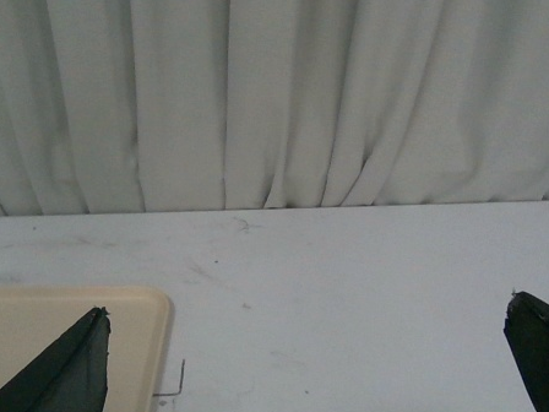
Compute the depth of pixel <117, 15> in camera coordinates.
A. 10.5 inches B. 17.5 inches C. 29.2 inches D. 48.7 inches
B
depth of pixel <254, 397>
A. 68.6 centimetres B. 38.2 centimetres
B
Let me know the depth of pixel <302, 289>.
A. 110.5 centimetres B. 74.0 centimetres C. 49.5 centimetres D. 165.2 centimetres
C
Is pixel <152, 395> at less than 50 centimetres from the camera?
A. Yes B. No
A
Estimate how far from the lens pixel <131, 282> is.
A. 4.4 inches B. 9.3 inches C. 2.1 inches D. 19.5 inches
D
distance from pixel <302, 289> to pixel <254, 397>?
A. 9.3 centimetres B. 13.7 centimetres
B
